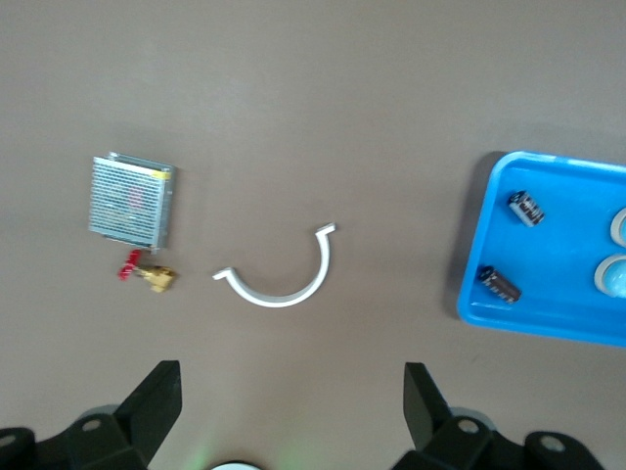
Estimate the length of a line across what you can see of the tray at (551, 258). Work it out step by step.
Physical size ≈ 26.3 cm
Edges: (540, 333), (565, 158)
Size in the image = √((565 − 540)² + (333 − 158)²) = 177 px
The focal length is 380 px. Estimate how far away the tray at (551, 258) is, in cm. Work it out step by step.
Distance = focal length × physical size ÷ size in the image = 380 × 26.3 ÷ 177 = 56.5 cm
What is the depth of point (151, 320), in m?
0.630
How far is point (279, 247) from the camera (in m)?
0.590
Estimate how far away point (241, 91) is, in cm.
53.5
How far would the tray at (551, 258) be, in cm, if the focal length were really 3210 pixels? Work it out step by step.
Distance = focal length × physical size ÷ size in the image = 3210 × 26.3 ÷ 177 = 477.0 cm
